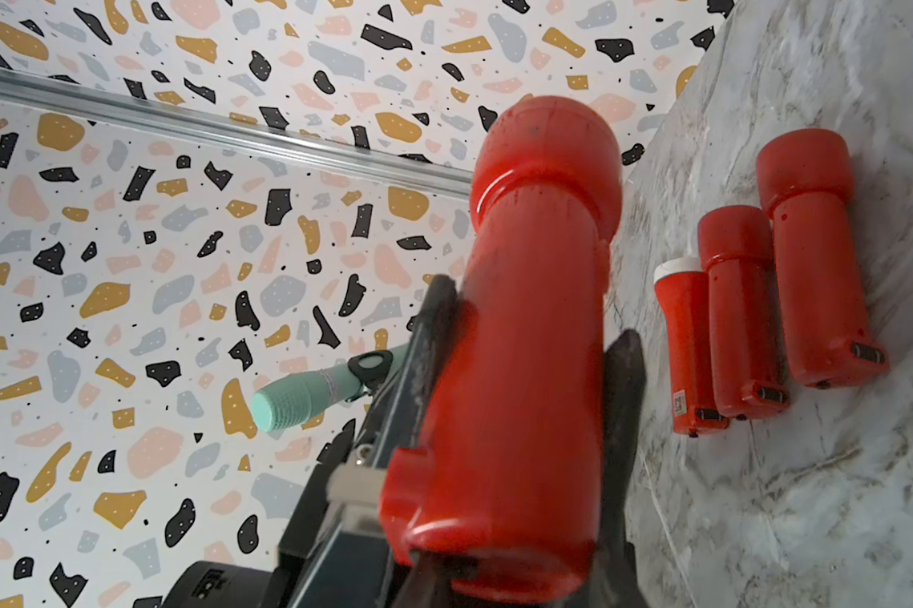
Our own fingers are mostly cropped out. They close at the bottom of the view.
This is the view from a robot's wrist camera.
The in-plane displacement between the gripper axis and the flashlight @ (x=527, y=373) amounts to 0.1 centimeters to the right and 2.7 centimeters up.
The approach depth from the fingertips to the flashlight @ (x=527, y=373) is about 1.8 centimeters.
